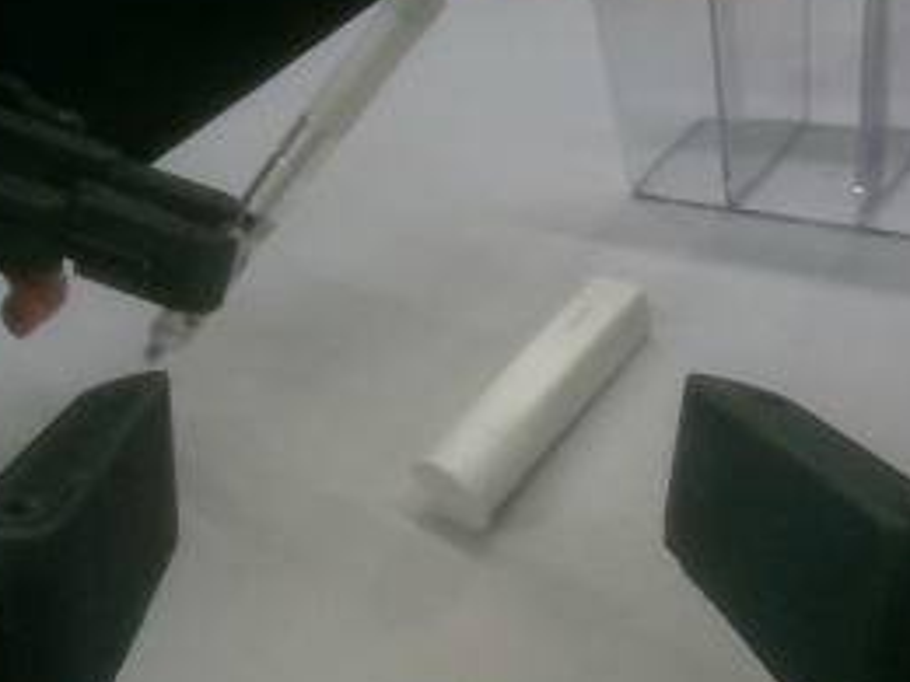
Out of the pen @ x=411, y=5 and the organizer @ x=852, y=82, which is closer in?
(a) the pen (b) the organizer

a

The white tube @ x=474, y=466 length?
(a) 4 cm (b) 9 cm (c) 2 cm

b

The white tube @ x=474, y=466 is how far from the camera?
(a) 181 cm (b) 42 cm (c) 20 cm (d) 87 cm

c

